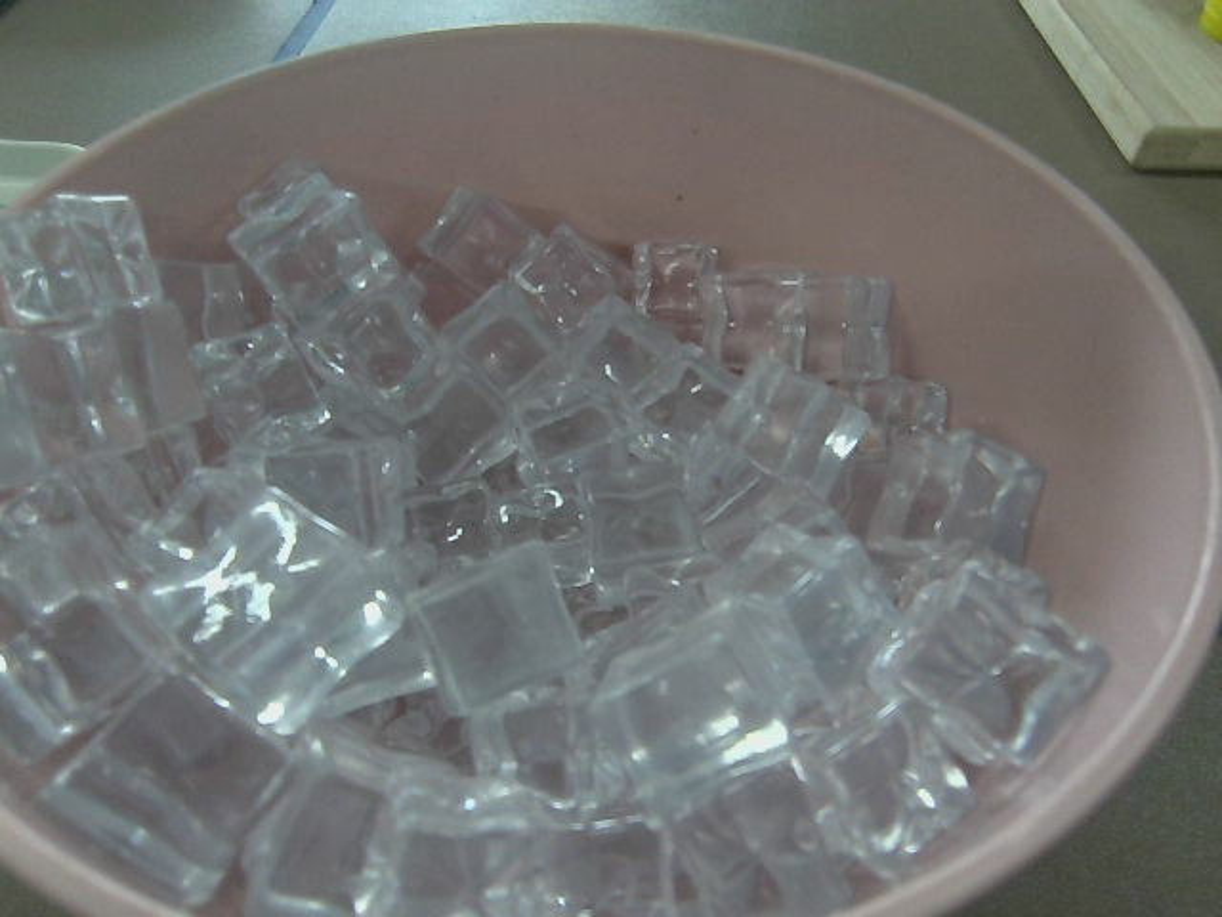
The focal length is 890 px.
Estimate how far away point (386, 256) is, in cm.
18.4
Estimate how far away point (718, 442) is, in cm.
18.5
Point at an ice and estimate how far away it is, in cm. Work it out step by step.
Position in the image: (167, 788)
Endpoints: (101, 731), (242, 836)
Apparent size = √((242 − 101)² + (836 − 731)²) = 176 px
Real size ≈ 2.1 cm
Depth = focal length × real size ÷ apparent size = 890 × 2.1 ÷ 176 = 10.6 cm
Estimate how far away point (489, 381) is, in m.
0.193
